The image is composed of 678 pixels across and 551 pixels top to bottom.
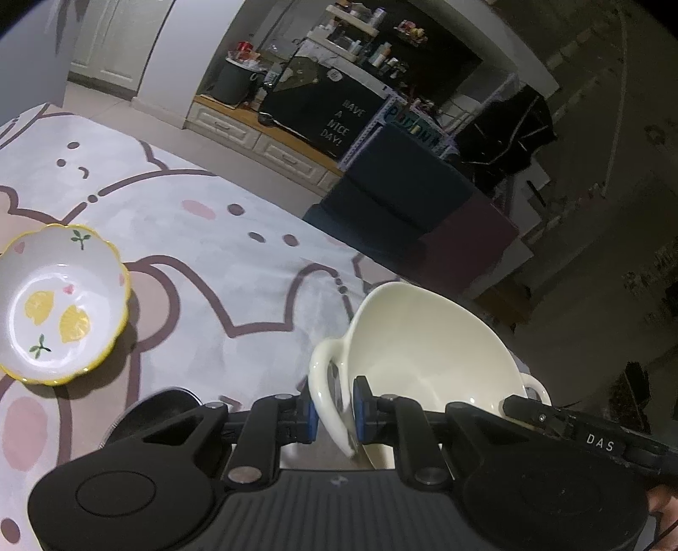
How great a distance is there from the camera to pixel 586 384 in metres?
1.89

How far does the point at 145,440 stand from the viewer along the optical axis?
68 millimetres

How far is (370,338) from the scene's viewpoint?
19.7 centimetres

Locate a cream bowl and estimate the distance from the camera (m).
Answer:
(424,352), 0.230 m

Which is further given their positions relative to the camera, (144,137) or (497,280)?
(497,280)

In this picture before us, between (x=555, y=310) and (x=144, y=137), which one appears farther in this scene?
(x=555, y=310)

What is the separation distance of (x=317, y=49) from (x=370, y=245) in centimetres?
124.3

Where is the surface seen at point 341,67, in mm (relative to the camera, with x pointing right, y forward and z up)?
(23, 1402, 1368)

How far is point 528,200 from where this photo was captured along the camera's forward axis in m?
1.80

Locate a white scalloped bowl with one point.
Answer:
(59, 310)

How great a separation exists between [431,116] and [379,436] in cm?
213.3

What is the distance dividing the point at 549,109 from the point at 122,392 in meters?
2.23

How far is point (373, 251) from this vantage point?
46.85 inches

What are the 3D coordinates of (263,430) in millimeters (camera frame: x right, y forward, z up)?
(-20, 79, -32)

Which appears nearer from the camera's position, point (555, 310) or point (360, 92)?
point (360, 92)

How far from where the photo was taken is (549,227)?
195.3 centimetres

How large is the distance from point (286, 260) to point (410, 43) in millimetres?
1753

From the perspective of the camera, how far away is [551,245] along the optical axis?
8.046ft

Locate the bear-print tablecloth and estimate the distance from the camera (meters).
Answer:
(237, 293), 0.336 meters

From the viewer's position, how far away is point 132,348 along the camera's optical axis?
0.24 m
